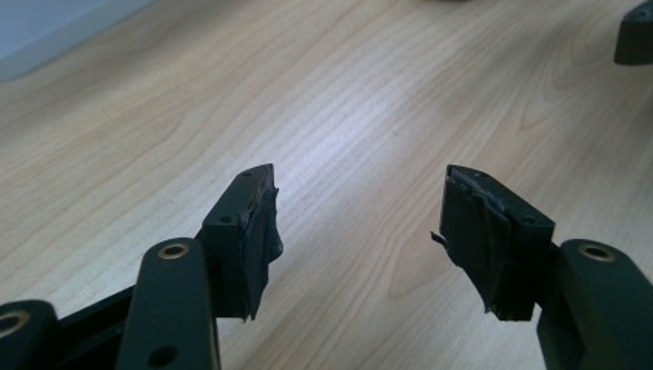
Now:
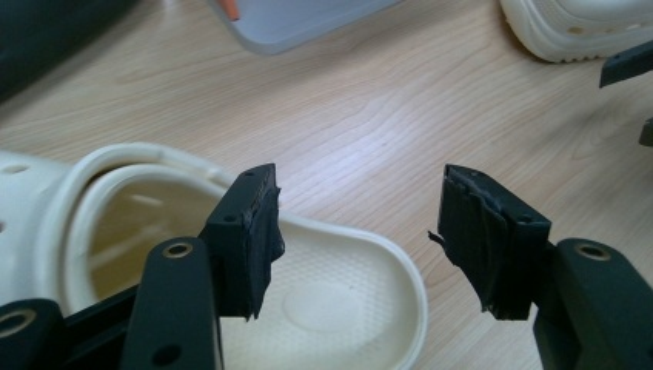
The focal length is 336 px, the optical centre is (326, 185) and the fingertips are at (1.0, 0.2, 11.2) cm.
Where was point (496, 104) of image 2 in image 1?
[396, 72]
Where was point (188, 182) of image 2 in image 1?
out of view
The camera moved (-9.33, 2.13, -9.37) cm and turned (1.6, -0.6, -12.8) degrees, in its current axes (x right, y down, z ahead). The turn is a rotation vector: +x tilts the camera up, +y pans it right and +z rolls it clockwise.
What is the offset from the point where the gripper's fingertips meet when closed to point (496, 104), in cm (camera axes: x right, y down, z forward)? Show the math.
Match in image 1: (396, 72)
Lens distortion: small
With the camera's turn undone = (396, 72) rotated by (-1.6, 0.6, 12.8) degrees = (421, 101)
Shift in x = 421 - 496 = -75 px
Pixels from centre = 421 - 326 = 95 px
Depth = (focal length * move right - pixels from centre * move ahead) / shift = (336 * (-9.33) - 95 * (-9.37)) / (-75) = (-3134.88 - (-890.15)) / (-75) = -2244.73 / (-75) = 29.9 cm
Right of the camera ~ 15.3 cm
Down from the camera ~ -7.3 cm
Offset = (right, down, depth) - fingertips = (15.3, -7.3, 29.9) - (1.0, 0.2, 11.2) = (14.3, -7.5, 18.7) cm
Between the fingers? no
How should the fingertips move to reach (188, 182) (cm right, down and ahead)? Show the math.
Match in image 1: out of view, so can't triangulate
Estimated depth ~ 12.8 cm
Right of the camera = (x - centre x) * depth / focal length = (188 - 326) * 12.8 / 336 = -5.3 cm
Down from the camera = (y - centre y) * depth / focal length = (182 - 185) * 12.8 / 336 = -0.1 cm
Offset = (right, down, depth) - fingertips = (-5.3, -0.1, 12.8) - (1.0, 0.2, 11.2) = (-6.3, -0.3, 1.6) cm
Between the fingers? no
